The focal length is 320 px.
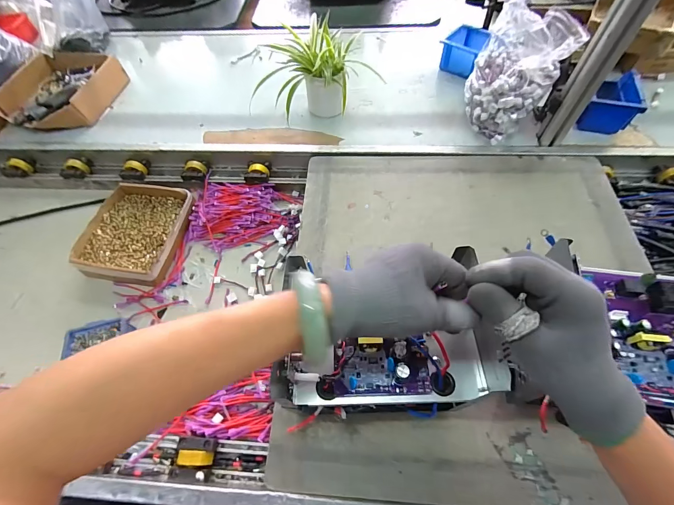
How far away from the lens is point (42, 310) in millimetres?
685

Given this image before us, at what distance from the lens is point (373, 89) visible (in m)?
0.812

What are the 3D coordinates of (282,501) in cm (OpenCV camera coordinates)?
(-6.7, 30.7, 40.0)

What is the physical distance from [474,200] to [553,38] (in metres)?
0.323

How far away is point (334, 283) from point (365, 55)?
2.946ft

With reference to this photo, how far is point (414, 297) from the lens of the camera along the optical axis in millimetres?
234

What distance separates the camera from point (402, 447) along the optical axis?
1.406 ft

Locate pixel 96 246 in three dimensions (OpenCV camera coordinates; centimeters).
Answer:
(-49.8, -1.4, 66.7)

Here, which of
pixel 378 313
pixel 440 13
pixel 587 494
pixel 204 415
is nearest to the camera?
pixel 378 313

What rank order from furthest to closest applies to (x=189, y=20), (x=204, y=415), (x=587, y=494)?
(x=189, y=20) > (x=204, y=415) > (x=587, y=494)

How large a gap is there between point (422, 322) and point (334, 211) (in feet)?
1.387

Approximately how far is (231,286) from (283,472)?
0.343 meters

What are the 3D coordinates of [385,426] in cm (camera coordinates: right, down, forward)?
(6.6, 23.6, 44.2)

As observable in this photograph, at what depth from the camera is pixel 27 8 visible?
913 millimetres

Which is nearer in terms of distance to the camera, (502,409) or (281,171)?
(502,409)

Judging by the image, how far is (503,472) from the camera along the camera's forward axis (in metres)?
0.405

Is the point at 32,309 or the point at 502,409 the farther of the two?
the point at 32,309

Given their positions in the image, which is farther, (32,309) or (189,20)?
(189,20)

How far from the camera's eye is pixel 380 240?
0.585 m

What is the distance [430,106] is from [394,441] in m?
0.704

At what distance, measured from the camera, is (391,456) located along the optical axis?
42.4 cm

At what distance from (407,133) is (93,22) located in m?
0.971

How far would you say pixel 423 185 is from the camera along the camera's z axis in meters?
0.642
